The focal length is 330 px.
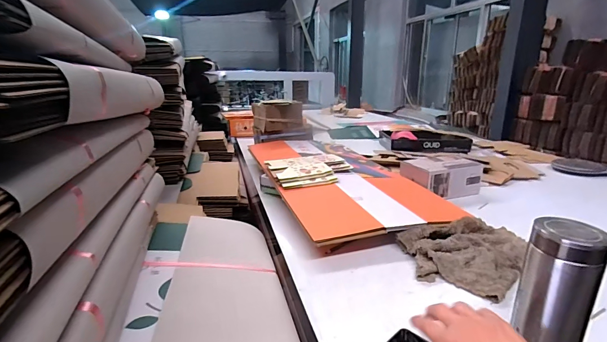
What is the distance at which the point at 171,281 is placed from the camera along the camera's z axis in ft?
1.765

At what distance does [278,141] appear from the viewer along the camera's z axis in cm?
139.5

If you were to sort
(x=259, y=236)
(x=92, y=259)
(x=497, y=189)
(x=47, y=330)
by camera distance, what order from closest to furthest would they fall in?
(x=47, y=330) < (x=92, y=259) < (x=259, y=236) < (x=497, y=189)

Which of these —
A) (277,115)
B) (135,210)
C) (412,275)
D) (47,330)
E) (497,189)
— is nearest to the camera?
(47,330)

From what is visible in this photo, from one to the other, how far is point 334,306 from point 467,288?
0.238 meters

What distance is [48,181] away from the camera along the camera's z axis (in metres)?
0.247

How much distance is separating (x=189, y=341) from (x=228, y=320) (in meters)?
0.063

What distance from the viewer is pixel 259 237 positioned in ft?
2.593

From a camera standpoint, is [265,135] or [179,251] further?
[265,135]

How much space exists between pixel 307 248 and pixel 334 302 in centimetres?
18.8

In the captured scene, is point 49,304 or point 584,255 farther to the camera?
point 584,255

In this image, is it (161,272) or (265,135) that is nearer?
(161,272)

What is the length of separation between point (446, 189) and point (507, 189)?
0.282 metres

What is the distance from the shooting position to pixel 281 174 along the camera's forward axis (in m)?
0.948

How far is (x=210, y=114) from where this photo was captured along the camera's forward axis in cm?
243.4

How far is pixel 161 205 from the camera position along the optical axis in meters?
0.833

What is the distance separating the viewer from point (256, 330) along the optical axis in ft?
1.552

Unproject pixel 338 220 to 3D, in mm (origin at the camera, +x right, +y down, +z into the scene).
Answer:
(77, 110, 727)

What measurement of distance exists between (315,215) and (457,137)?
120.7cm

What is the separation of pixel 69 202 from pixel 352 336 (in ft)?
1.299

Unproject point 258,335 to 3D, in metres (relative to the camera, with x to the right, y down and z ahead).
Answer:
(-0.064, 0.232, 0.466)

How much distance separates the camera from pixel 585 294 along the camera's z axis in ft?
1.188

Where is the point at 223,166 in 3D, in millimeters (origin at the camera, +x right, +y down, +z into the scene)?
(-345, -21, 1419)
